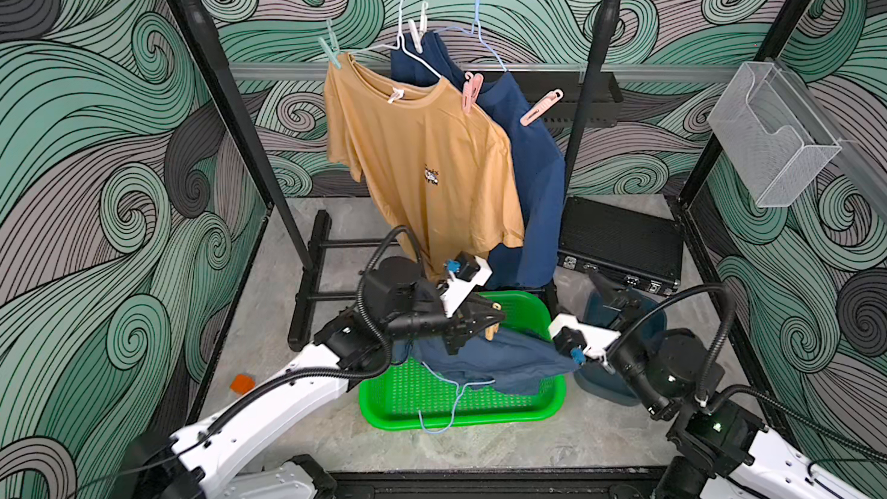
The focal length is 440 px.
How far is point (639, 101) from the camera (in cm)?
104.0
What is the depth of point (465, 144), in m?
0.674
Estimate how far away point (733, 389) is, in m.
0.548
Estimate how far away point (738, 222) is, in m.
1.062
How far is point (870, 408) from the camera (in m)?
0.727
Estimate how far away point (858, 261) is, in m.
0.747
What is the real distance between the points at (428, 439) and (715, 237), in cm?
88.1
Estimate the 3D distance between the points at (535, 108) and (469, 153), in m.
0.133
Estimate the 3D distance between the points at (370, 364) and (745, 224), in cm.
94.3
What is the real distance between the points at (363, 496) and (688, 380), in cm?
59.1
